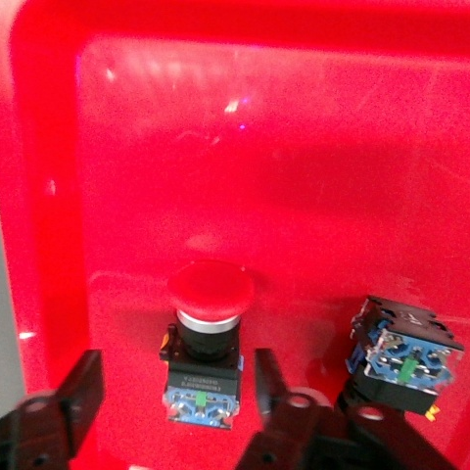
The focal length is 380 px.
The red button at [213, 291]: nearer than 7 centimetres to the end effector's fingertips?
yes
